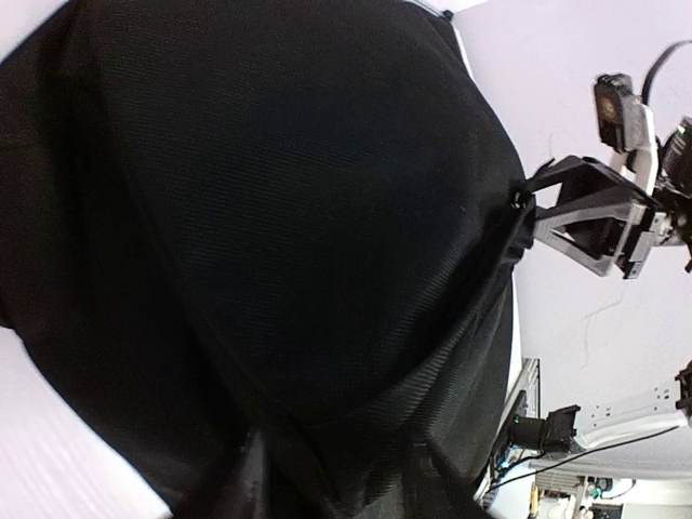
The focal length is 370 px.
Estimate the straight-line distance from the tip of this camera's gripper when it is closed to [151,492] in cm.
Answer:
15.9

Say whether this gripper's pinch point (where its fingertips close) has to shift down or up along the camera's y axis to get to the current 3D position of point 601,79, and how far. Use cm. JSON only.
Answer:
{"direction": "up", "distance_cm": 17.8}

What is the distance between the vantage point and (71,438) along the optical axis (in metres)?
0.14

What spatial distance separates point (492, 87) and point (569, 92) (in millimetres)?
149

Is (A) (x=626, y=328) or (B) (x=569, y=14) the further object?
(A) (x=626, y=328)

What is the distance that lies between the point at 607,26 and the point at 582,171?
1.591 feet

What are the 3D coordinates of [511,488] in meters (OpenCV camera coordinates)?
(0.396, 0.532, 0.651)

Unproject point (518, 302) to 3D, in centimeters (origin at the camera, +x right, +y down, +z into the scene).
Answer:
(38.1, 10.4, 70.5)

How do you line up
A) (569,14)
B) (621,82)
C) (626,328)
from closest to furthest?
(621,82)
(569,14)
(626,328)

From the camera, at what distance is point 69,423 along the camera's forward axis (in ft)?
0.46

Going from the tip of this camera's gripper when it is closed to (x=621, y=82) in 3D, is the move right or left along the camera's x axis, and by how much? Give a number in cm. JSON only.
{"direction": "right", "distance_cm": 19.7}

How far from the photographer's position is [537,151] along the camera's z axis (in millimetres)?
599

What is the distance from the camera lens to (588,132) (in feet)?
1.73

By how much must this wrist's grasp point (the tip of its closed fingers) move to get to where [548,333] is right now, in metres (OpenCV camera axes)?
(0.447, 0.119, 0.584)

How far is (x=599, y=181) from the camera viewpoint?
9.16 inches

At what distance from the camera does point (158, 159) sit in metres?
0.10

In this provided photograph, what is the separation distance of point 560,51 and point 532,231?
20.55 inches

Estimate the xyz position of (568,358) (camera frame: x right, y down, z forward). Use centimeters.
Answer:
(49.5, 22.6, 66.1)

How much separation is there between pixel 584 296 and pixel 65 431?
788 millimetres

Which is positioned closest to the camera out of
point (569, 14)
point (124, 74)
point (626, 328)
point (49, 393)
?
point (124, 74)

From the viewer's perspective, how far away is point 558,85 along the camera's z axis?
1.760 feet

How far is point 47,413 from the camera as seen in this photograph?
133mm

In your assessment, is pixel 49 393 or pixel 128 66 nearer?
pixel 128 66

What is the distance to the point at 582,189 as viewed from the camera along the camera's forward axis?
24.7cm

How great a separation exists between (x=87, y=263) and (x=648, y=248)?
0.34m

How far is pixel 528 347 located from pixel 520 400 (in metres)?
0.13

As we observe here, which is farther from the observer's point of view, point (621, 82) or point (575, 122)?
point (575, 122)
